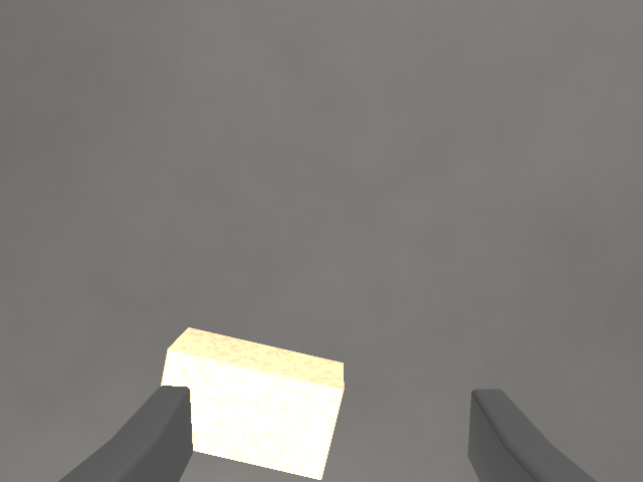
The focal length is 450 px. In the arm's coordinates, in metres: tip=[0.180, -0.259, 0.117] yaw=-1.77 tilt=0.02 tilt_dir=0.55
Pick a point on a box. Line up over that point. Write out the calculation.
Box: pixel (257, 401)
Going straight down, the gripper lands at: (332, 340)
Offset right in the image ≈ -0.028 m
Offset up in the image ≈ -0.015 m
Image right, in the arm's axes = (cos(yaw), sin(yaw)) = (cos(-1.77), sin(-1.77)) = (-0.198, -0.980)
Image up, in the arm's axes = (-sin(yaw), cos(yaw)) = (0.980, -0.198)
Move = offset right * image right + offset up * image up = -0.028 * (-0.198, -0.980) + (-0.015) * (0.980, -0.198) = (-0.009, 0.030) m
Goal = tip + move = (0.180, -0.259) + (-0.009, 0.030) = (0.171, -0.229) m
Distance to move = sqrt((-0.009)^2 + 0.030^2) = 0.031 m
Lined up before the move (within 0.02 m)? 0.031 >= 0.02, so no
